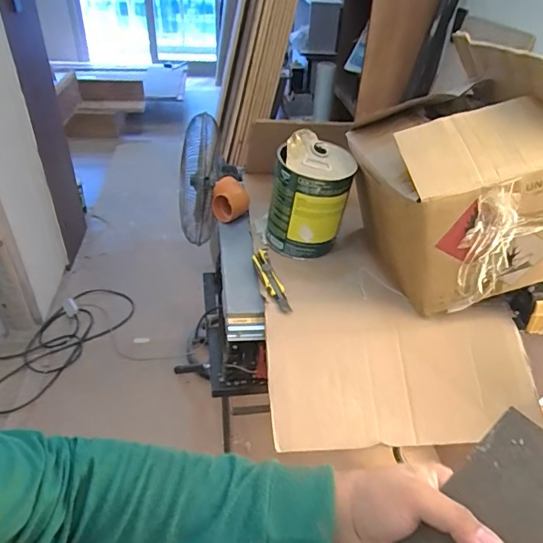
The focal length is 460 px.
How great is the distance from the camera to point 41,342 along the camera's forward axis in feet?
6.29

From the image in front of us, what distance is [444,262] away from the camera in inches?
31.07

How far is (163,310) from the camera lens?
2.09m

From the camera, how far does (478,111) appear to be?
767 millimetres

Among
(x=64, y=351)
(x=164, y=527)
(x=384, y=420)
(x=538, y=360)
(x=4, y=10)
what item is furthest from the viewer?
(x=4, y=10)

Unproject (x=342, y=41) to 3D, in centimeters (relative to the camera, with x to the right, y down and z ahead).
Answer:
(31.3, -101.8, 205.6)

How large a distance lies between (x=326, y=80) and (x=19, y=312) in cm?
186.9

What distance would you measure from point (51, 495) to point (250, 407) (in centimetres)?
101.8

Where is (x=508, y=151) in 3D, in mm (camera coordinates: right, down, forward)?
(375, -190, 729)

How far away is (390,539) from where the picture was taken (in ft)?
1.09

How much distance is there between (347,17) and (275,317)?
1.59 metres

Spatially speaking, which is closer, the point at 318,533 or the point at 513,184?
the point at 318,533

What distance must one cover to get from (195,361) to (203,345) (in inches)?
2.69

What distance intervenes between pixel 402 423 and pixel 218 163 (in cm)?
95.2

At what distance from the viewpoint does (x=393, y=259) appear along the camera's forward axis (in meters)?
0.87

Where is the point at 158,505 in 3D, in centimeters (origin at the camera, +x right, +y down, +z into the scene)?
(-8.6, 17.9, 34.6)

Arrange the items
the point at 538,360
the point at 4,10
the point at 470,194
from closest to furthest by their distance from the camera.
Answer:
the point at 470,194 → the point at 538,360 → the point at 4,10

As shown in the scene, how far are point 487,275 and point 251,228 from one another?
0.52 m

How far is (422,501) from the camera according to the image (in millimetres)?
323

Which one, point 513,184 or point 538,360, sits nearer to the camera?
point 513,184

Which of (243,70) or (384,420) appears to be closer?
(384,420)

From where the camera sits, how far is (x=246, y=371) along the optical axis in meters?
1.05

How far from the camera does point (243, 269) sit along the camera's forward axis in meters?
0.94
